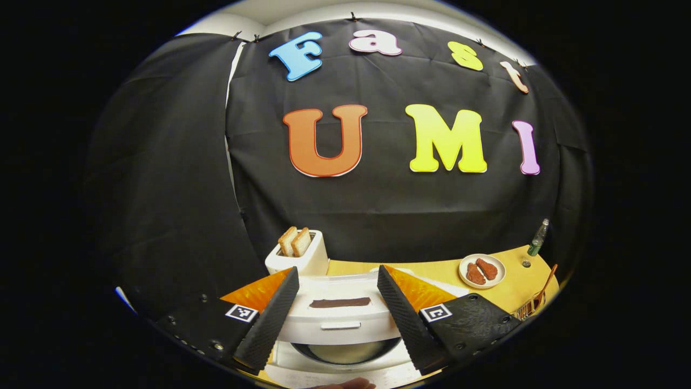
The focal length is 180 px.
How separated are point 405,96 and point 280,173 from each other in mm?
594

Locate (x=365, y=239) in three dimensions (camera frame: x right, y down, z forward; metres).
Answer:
(0.081, 0.194, 0.675)

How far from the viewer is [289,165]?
2.044 ft

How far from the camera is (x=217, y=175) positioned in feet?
1.761

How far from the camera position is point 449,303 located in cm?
6.3

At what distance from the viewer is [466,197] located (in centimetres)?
57.2

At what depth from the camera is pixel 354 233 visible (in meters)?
0.672

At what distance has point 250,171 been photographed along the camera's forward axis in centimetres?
61.9

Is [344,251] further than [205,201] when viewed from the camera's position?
Yes

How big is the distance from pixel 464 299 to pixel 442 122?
688 millimetres

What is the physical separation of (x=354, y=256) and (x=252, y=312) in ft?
2.242

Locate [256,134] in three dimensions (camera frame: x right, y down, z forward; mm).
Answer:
(-363, -286, 589)

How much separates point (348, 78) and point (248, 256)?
0.966m

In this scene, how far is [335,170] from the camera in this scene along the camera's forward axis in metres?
0.621

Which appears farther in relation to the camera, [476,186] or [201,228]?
[476,186]

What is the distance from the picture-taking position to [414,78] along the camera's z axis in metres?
0.493

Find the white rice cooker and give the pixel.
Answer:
(337, 318)

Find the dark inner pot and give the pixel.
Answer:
(345, 351)
